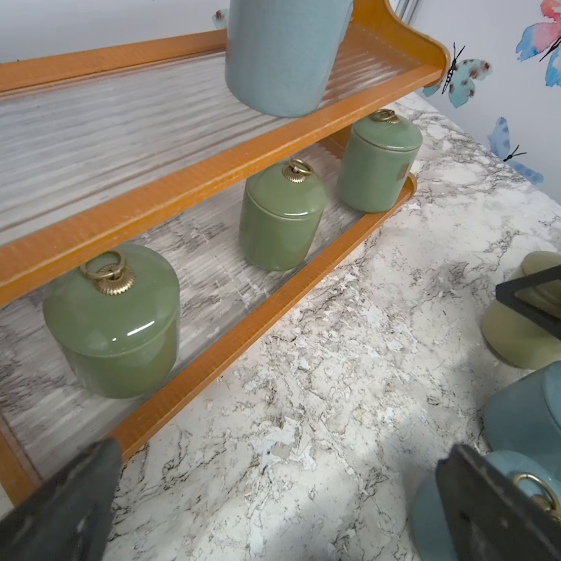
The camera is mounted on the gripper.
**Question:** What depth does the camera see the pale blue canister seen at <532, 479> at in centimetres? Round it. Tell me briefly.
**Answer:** 20 cm, roughly.

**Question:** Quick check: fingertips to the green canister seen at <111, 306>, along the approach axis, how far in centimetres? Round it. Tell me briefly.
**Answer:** Still 9 cm.

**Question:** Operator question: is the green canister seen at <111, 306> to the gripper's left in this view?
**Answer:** yes

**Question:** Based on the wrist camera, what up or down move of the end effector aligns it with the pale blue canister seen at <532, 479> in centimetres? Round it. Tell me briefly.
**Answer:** That's 11 cm down, gripper frame.

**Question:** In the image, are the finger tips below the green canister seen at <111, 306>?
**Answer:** Yes.

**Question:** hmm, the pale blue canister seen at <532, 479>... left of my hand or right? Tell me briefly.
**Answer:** I'm going with right.

